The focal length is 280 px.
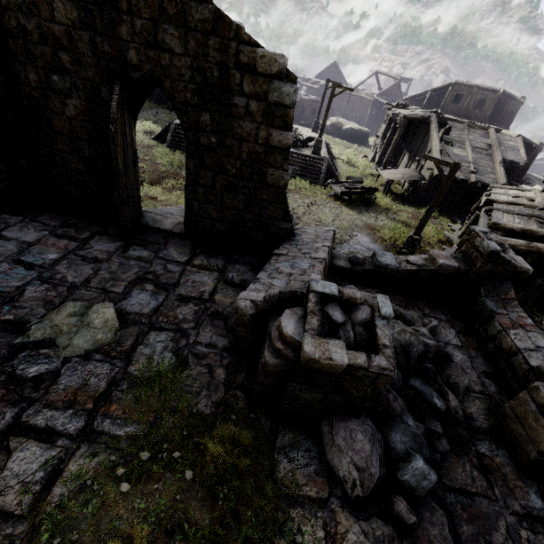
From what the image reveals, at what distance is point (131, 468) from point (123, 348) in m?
2.12

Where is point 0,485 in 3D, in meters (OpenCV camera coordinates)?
(-3.43, 2.69, 3.55)

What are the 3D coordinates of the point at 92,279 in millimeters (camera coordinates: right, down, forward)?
(-4207, 182, 6613)

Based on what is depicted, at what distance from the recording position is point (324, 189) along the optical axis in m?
20.5

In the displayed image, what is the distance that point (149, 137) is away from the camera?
22.1 metres

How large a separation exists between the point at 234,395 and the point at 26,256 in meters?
6.08

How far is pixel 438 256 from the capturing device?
8.53 metres

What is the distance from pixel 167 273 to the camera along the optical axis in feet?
24.1

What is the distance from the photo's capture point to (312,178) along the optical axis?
837 inches

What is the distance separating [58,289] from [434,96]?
154 feet

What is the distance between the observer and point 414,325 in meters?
7.72

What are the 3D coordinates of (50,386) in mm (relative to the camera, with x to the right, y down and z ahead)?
(-3606, 1856, 4577)

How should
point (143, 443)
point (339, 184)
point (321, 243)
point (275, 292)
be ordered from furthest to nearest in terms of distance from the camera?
point (339, 184) > point (321, 243) > point (275, 292) > point (143, 443)

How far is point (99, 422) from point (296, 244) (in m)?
5.80

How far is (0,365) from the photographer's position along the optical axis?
467 centimetres

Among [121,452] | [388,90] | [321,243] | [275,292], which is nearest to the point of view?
[121,452]

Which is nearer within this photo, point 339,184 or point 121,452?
point 121,452

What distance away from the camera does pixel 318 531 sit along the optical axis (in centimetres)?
387

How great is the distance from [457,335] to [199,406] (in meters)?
6.90

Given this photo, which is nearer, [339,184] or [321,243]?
[321,243]

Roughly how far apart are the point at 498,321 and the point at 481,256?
72.9 inches

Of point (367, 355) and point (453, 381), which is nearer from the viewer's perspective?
point (367, 355)

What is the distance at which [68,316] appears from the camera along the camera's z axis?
17.9ft
